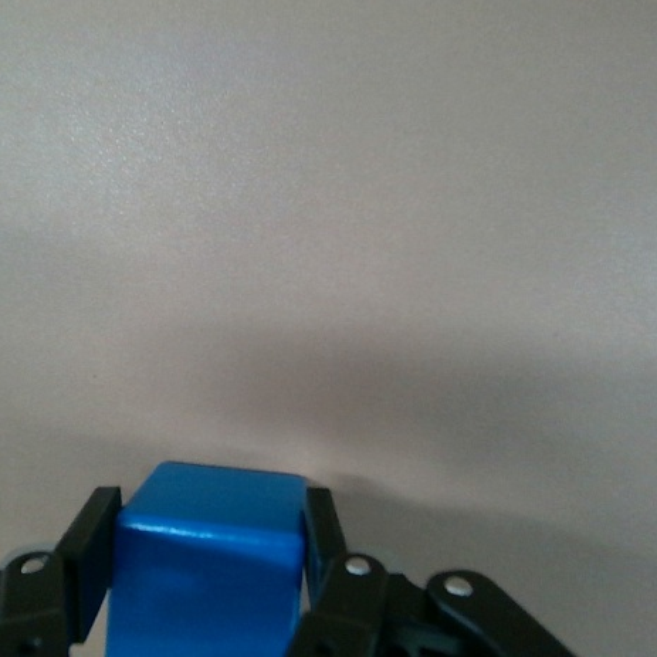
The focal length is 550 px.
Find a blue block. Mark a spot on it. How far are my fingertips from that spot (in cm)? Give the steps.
Where the fingertips would meet: at (215, 518), depth ≈ 16.4 cm
Blue block: at (209, 547), depth ≈ 13.2 cm
Ahead = object depth − fingertip depth = 13.2 − 16.4 = -3.2 cm
Right of the fingertips ≈ 0.1 cm
Down from the fingertips ≈ -0.5 cm
Total distance = √(ahead² + right² + down²) = √((-3.2)² + 0.1² + (-0.5)²) = 3.2 cm
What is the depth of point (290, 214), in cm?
17.6
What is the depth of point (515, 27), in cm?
16.4
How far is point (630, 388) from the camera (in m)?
0.17
